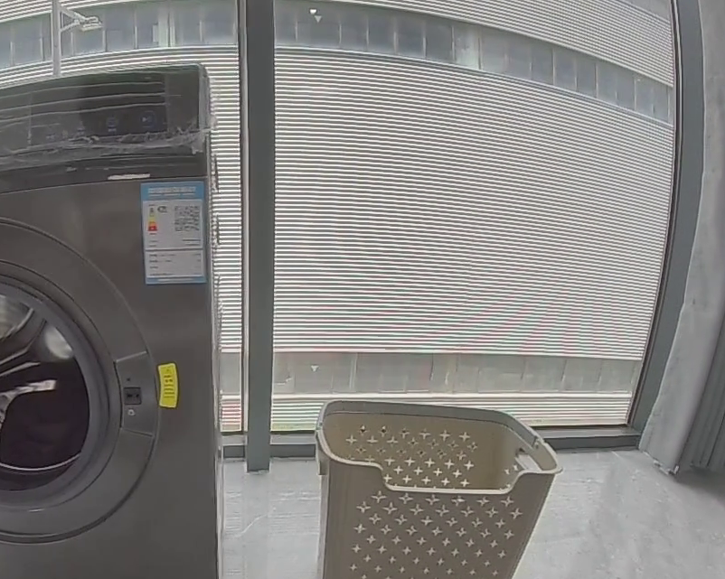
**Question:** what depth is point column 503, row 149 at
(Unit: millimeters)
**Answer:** Roughly 1407mm.

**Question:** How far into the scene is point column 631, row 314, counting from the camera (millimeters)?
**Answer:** The camera is 1675mm from point column 631, row 314.

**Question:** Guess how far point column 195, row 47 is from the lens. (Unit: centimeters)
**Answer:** Close to 116.0cm.

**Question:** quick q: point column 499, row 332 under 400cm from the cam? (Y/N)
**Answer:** Y.

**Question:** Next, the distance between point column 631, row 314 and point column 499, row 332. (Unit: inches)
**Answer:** About 22.1in.

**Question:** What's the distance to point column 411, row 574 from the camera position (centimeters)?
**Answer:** About 66.9cm.

